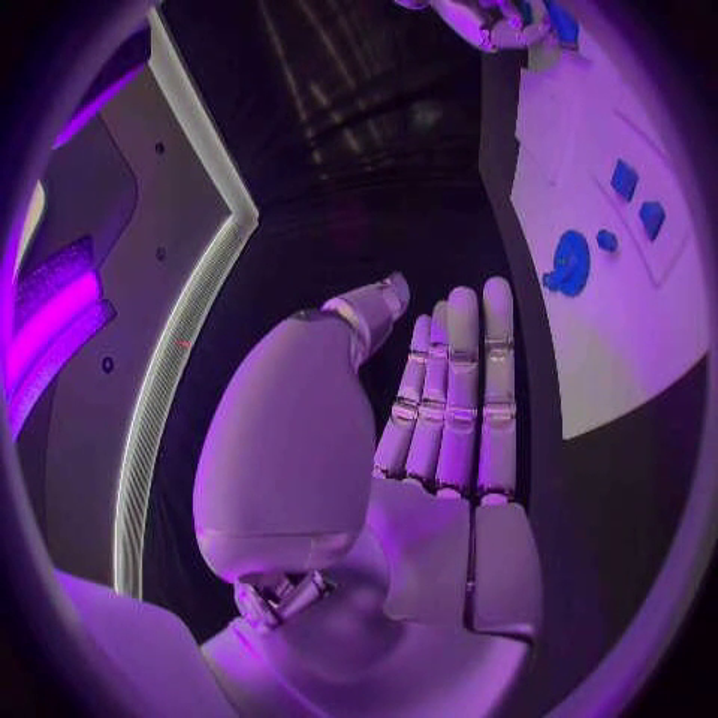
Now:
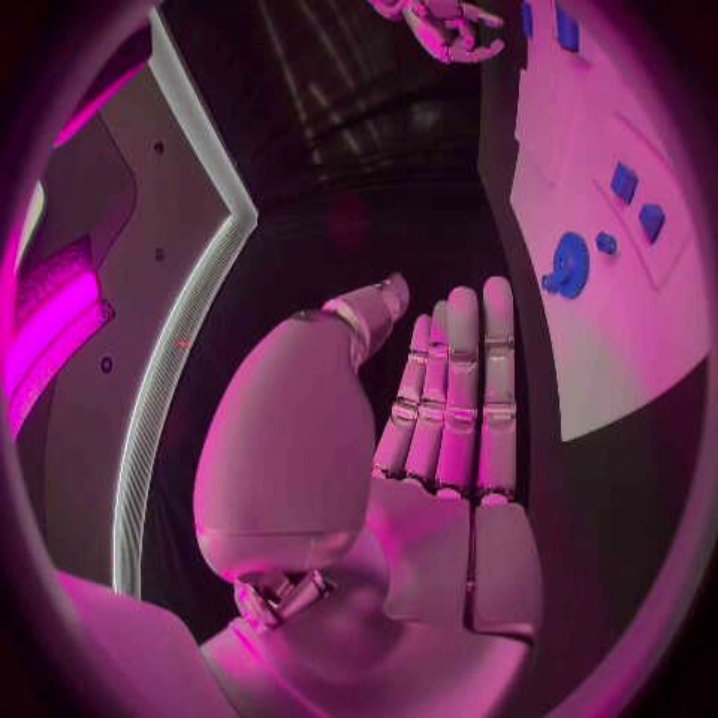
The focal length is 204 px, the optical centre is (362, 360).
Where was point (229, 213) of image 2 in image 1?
[230, 213]
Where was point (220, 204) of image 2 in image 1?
[221, 204]
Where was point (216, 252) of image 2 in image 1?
[216, 252]
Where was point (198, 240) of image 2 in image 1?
[198, 240]
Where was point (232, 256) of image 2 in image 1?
[233, 256]
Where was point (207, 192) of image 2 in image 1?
[207, 192]
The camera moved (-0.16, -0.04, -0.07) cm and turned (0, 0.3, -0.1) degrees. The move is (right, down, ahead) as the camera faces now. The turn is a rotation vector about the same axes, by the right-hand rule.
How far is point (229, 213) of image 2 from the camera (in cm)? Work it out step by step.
Same point in image 1: (230, 213)
Lens distortion: too large to triangulate
Estimated depth ≈ 150.4 cm
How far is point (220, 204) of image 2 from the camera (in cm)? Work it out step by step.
Same point in image 1: (221, 204)
Lens distortion: too large to triangulate
Estimated depth ≈ 140.6 cm
